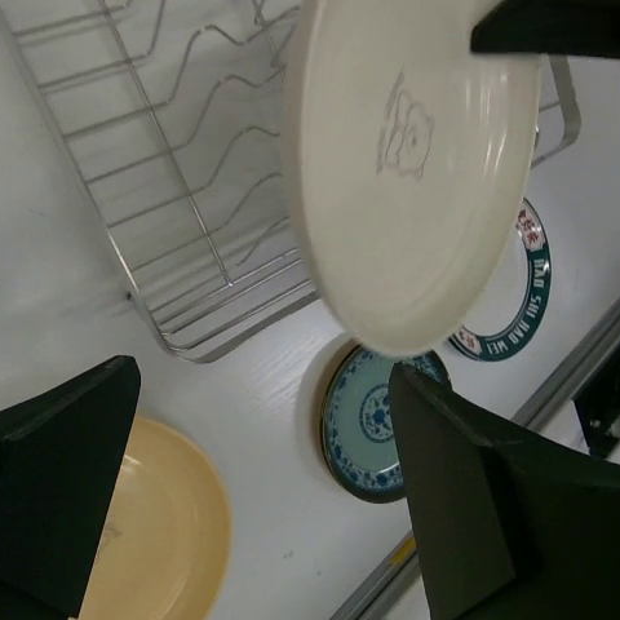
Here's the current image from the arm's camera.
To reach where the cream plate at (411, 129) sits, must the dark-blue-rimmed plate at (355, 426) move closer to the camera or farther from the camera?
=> closer
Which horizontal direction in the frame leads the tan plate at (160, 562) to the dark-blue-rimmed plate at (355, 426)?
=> right
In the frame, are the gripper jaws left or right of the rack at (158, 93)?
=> right
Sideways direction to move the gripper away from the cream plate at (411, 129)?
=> left
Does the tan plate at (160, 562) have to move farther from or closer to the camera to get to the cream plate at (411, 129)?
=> closer
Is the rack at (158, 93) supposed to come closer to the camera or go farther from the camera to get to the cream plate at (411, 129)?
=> closer
